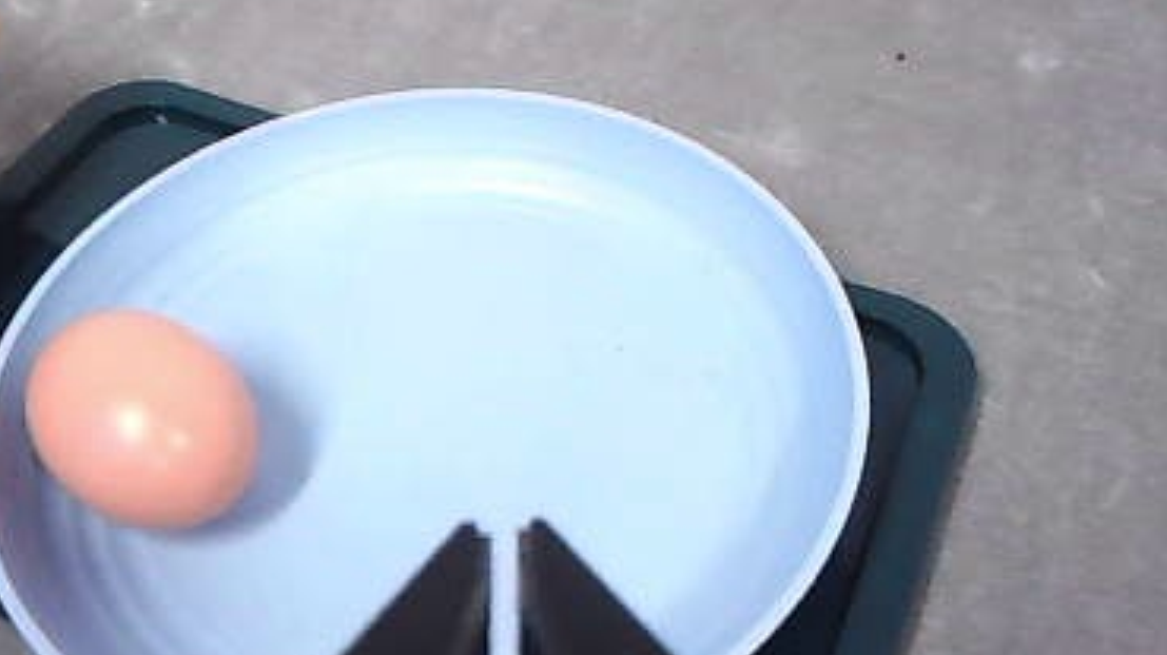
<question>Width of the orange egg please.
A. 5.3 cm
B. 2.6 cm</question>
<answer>A.</answer>
